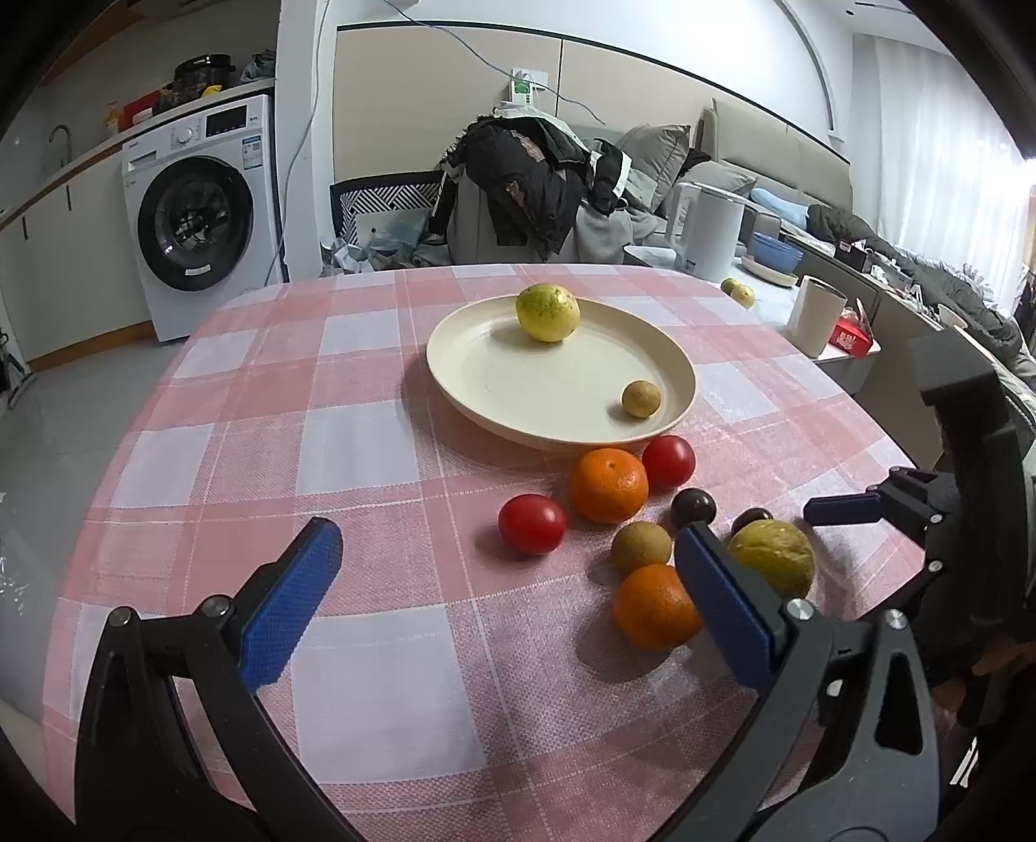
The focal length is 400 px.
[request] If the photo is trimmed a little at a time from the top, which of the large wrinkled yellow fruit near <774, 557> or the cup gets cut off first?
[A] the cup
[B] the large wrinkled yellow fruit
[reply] [A] the cup
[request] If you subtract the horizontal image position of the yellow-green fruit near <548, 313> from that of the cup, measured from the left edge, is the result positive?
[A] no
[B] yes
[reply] [B] yes
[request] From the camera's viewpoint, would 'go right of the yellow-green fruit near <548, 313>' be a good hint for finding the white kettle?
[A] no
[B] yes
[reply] [B] yes
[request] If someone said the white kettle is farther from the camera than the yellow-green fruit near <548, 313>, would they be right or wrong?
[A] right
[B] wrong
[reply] [A] right
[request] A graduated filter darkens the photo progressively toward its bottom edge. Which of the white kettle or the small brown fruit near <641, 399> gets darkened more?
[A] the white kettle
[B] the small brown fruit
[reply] [B] the small brown fruit
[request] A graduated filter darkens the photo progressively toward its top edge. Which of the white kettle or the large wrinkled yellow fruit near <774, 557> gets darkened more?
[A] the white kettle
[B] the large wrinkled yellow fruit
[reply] [A] the white kettle
